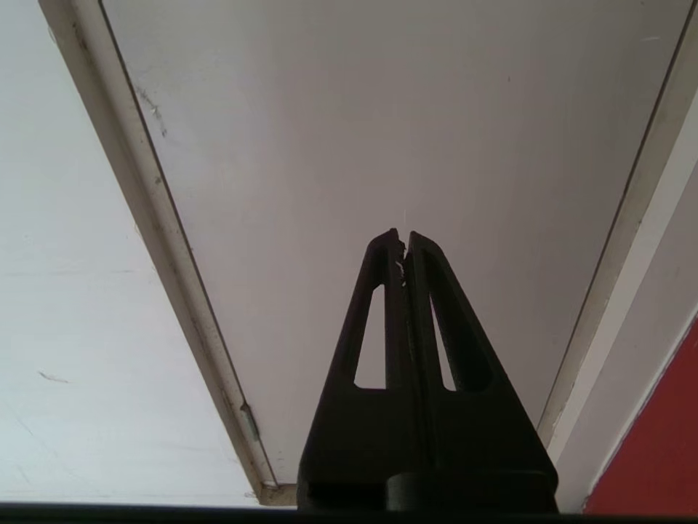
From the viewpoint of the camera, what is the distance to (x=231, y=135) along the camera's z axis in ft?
1.596

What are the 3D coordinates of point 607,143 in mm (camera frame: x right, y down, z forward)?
(269, -123, 481)

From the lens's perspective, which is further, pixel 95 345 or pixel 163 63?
pixel 95 345

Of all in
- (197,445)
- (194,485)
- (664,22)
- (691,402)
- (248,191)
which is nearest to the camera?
(664,22)

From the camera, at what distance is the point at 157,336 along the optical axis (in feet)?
2.114

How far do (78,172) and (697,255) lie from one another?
67.8 cm

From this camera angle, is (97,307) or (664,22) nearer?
(664,22)

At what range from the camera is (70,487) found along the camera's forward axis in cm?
97.4

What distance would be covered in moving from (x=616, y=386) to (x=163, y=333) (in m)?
0.651

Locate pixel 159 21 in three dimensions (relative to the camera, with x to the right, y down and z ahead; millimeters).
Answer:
(-167, -212, 421)

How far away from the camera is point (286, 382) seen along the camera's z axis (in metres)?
0.749

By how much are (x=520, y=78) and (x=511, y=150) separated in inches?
2.92

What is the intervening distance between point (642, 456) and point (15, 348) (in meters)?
0.943

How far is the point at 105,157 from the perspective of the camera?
1.556 ft

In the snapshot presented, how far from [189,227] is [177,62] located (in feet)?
0.624

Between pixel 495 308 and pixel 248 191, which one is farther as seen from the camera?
pixel 495 308

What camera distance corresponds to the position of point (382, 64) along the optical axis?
0.439 m

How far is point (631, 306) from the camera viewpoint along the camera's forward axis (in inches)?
22.66

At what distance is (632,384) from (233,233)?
0.601 m

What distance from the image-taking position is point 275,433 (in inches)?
33.56

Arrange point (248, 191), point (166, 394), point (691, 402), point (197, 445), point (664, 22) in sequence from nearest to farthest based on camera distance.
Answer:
point (664, 22), point (248, 191), point (691, 402), point (166, 394), point (197, 445)

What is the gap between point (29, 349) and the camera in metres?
0.674

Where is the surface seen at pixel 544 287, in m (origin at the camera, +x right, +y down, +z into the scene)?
(0.256, 0.034, 0.609)
